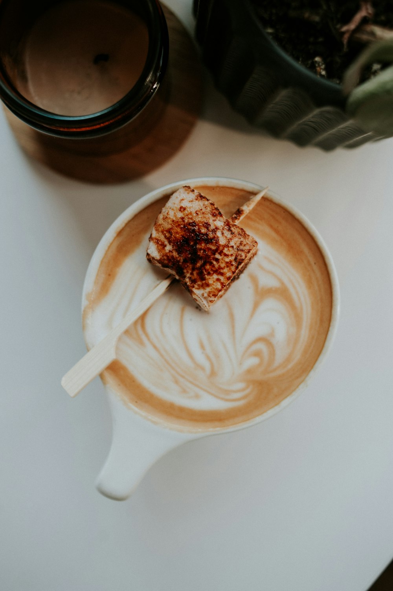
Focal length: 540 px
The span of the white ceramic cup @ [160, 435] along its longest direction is 0.134 m.
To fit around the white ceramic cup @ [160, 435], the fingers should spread 0.086 m.
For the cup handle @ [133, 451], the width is 0.019 m.
